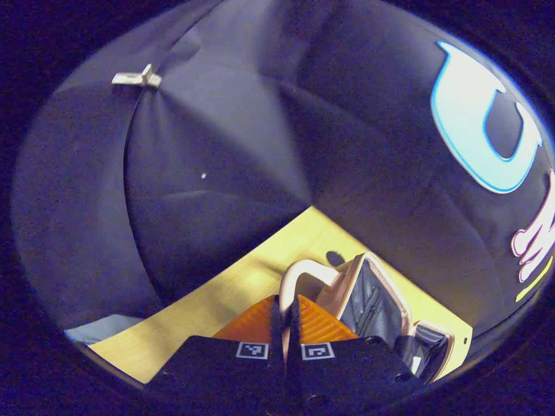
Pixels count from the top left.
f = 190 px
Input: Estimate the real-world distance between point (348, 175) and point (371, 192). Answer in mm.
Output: I get 62 mm.
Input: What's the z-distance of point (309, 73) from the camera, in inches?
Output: It's roughly 9.9 in from the lens.
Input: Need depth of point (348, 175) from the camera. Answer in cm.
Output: Estimated at 36.1 cm.
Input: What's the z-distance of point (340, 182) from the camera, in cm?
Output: I'd estimate 38.7 cm.
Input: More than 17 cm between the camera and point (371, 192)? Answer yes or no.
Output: Yes.
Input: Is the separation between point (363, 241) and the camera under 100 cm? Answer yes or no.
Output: Yes.
